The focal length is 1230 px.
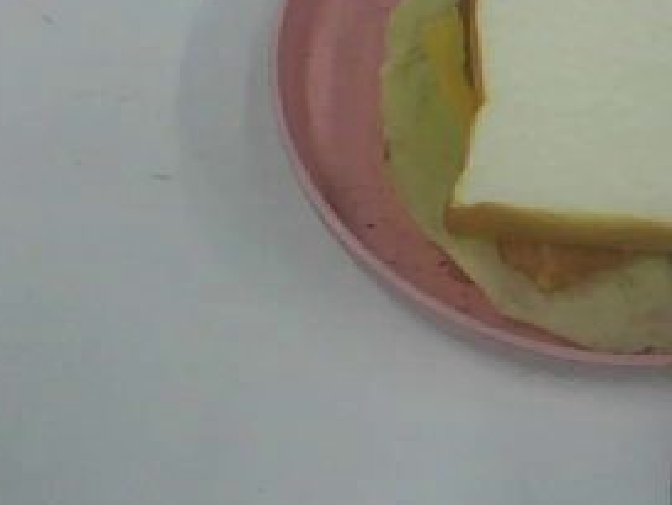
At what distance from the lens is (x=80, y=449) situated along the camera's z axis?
374mm

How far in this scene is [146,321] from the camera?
1.284ft

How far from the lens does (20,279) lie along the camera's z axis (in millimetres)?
399

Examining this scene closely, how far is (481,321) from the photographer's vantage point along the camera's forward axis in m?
0.380

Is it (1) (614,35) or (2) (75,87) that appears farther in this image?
(2) (75,87)

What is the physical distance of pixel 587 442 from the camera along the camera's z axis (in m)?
0.369

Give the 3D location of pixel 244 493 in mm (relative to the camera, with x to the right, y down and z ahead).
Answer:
(-26, 69, 366)

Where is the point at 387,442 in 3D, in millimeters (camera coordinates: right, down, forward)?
(15, 55, 371)

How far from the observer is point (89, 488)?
0.368 metres

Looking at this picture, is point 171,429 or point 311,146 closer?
point 171,429

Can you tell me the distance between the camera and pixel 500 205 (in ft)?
1.154

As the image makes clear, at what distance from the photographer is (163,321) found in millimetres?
391

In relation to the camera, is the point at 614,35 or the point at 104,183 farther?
the point at 104,183

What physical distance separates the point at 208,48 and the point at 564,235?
154mm

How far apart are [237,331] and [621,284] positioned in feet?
0.386

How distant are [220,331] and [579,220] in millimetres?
117

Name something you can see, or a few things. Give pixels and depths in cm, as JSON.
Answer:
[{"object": "pink plate", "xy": [340, 28], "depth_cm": 43.0}]

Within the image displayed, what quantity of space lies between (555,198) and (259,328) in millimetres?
102
